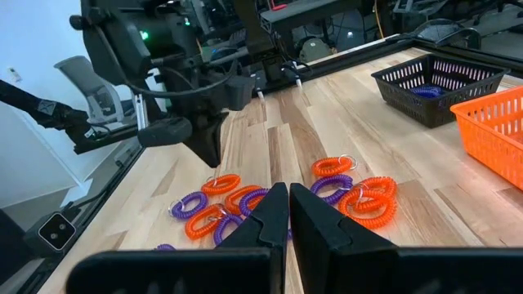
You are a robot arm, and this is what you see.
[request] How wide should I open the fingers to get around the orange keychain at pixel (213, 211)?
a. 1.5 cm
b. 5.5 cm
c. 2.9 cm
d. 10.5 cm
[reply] b
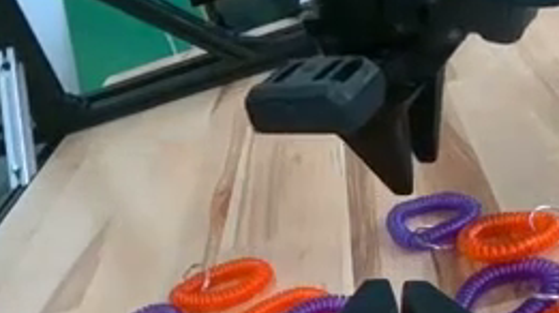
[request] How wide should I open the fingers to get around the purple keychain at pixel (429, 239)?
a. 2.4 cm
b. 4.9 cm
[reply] b
